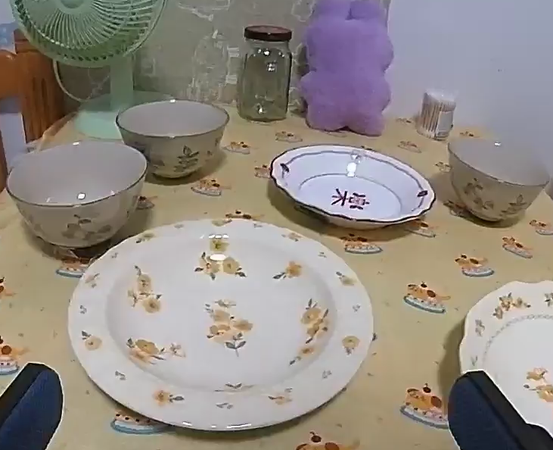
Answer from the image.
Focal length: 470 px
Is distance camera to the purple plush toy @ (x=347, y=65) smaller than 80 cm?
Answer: Yes
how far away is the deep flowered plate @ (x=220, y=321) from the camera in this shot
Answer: Approx. 32.9 cm
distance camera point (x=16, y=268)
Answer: Approx. 35.6 cm
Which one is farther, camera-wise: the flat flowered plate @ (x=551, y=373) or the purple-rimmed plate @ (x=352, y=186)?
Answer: The purple-rimmed plate
